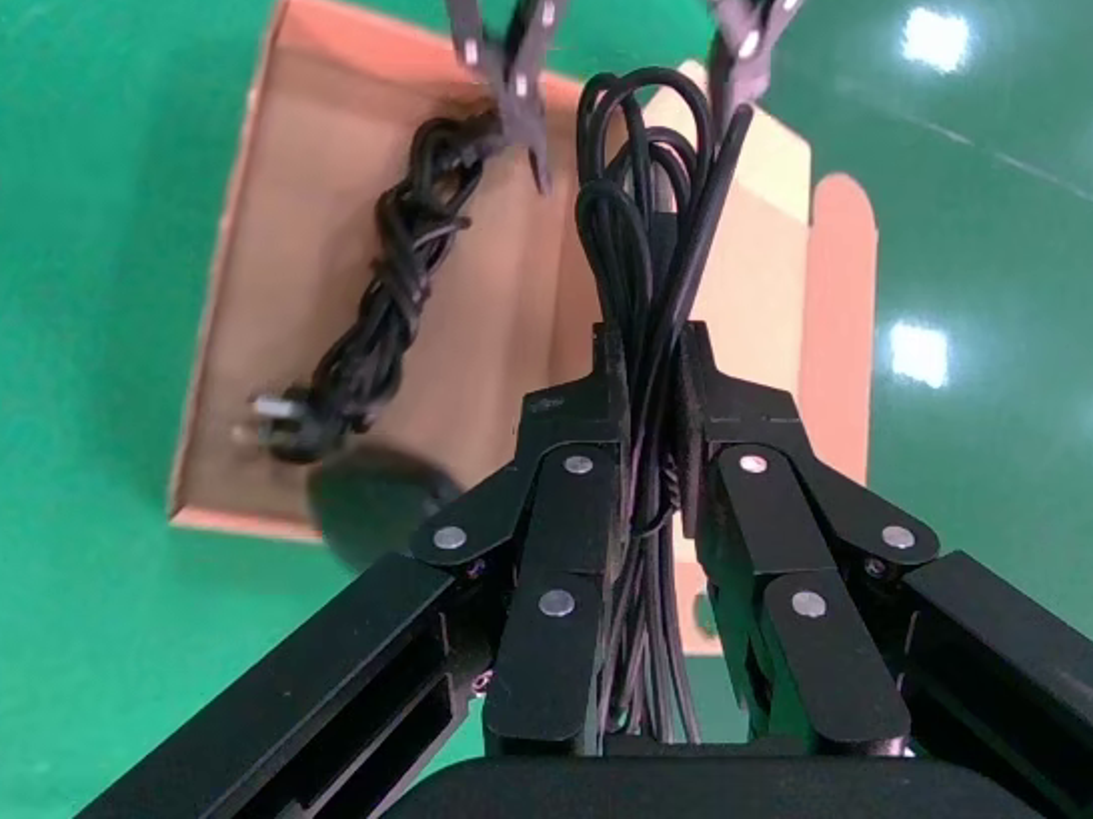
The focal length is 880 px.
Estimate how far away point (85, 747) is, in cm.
34.6
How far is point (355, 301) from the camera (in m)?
0.418
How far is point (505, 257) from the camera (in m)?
0.456
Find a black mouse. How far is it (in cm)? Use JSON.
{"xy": [377, 499], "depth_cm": 40.8}
